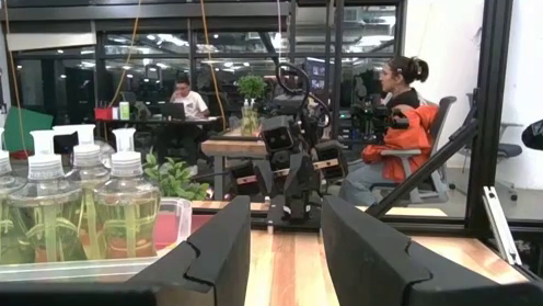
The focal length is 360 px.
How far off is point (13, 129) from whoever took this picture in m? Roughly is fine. around 4.1 m
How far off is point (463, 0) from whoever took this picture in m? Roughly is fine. around 3.6 m
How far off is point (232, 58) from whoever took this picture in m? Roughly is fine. around 4.0 m
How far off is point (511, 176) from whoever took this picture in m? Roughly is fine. around 3.6 m
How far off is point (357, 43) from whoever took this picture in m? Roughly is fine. around 4.2 m
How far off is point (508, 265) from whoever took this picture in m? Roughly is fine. around 0.6 m
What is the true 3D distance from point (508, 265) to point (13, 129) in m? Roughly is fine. around 5.0 m
